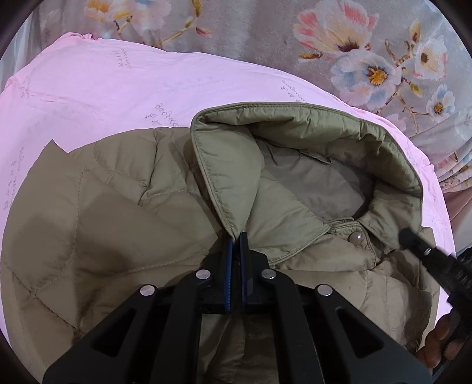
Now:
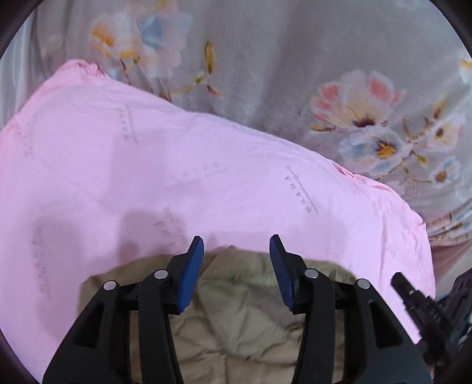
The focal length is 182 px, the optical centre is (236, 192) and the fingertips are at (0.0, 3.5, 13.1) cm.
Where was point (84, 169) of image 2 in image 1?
[78, 88]
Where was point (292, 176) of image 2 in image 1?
[288, 88]
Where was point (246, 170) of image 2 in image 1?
[240, 81]
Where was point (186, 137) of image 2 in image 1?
[179, 63]
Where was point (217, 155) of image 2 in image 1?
[210, 72]
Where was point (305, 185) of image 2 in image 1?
[303, 96]
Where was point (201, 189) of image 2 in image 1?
[195, 92]
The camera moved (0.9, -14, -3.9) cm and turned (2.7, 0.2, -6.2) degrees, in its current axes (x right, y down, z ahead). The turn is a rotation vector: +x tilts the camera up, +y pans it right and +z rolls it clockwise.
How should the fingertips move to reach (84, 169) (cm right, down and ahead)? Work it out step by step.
Match in image 1: (78, 88)
Lens distortion: too large to triangulate
Depth ~ 20.4 cm
Right of the camera ~ -23.2 cm
Down from the camera ~ -3.4 cm
From the fingertips = (right, down, depth) - fingertips = (-23.2, -3.4, 20.4) - (0.0, 3.5, 13.1) = (-23.2, -6.9, 7.3) cm
Between the fingers? no
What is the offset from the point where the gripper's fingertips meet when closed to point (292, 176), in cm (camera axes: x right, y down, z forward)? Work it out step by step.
Match in image 1: (288, 88)
Lens distortion: too large to triangulate
Depth ~ 34.3 cm
Right of the camera ~ 11.0 cm
Down from the camera ~ -3.0 cm
From the fingertips = (right, down, depth) - fingertips = (11.0, -3.0, 34.3) - (0.0, 3.5, 13.1) = (11.0, -6.5, 21.2) cm
Between the fingers? no
